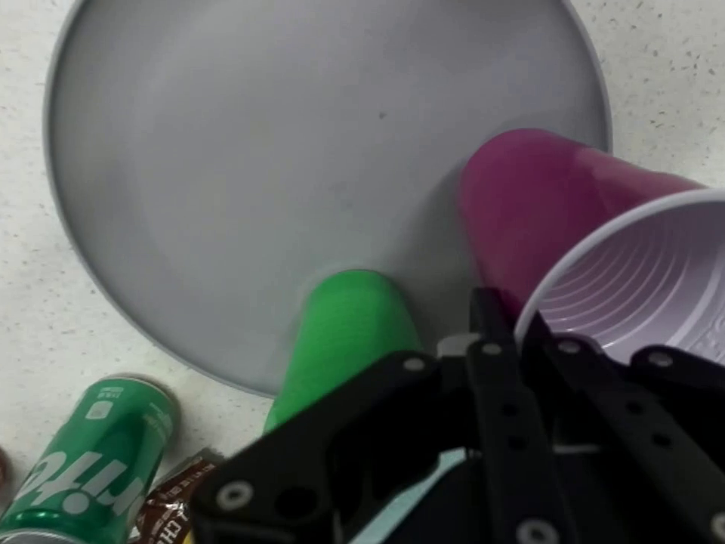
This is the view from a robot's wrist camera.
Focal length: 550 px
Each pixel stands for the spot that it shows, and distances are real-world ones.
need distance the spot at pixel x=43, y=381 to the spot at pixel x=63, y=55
approx 200 millimeters
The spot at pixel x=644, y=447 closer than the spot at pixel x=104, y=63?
Yes.
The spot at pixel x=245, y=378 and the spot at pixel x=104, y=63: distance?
Estimated: 180 millimeters.
